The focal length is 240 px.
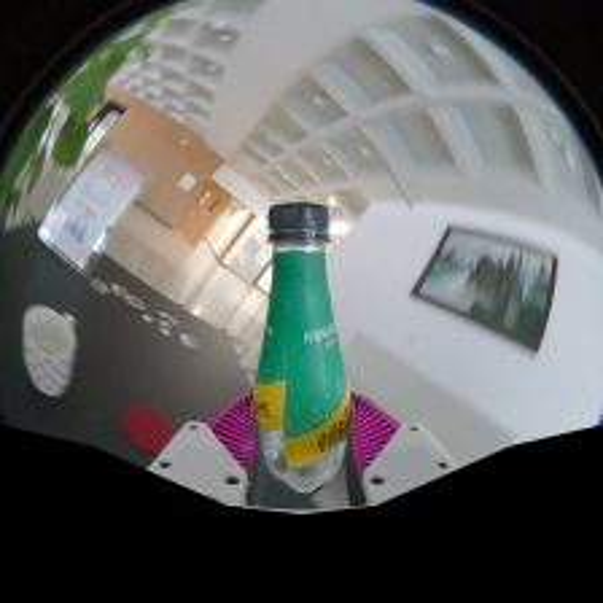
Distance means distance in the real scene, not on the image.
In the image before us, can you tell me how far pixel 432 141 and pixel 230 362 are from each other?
3145 millimetres

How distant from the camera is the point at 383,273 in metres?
2.963

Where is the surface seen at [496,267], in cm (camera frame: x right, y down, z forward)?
(202.5, -34.3, 178.3)

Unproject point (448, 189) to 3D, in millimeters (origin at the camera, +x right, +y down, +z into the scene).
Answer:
(1987, -1507, 2465)

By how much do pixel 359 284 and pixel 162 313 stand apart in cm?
285.8

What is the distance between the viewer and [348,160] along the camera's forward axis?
354.8 cm

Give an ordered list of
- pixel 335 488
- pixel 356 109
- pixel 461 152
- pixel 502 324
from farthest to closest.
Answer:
1. pixel 356 109
2. pixel 461 152
3. pixel 502 324
4. pixel 335 488

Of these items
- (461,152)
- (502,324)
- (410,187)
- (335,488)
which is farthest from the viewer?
(410,187)

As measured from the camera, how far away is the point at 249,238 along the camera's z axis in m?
6.262

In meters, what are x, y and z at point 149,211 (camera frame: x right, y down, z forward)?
(-4.029, -2.367, 4.921)

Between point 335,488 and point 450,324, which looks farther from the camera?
point 450,324

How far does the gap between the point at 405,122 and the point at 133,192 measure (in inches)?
120.90

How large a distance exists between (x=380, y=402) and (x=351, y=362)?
551 mm

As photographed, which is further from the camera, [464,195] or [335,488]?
[464,195]

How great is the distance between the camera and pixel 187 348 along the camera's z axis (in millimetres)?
584

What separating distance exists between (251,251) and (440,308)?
527.3 centimetres

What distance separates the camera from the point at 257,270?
6469mm

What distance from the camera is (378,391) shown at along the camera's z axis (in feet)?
6.524

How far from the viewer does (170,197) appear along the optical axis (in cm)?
518.3

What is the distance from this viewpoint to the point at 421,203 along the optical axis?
3104mm

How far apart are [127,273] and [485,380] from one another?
2.337 m

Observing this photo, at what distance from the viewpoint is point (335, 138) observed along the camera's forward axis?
322.0 centimetres

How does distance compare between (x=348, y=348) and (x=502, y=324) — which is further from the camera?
(x=348, y=348)
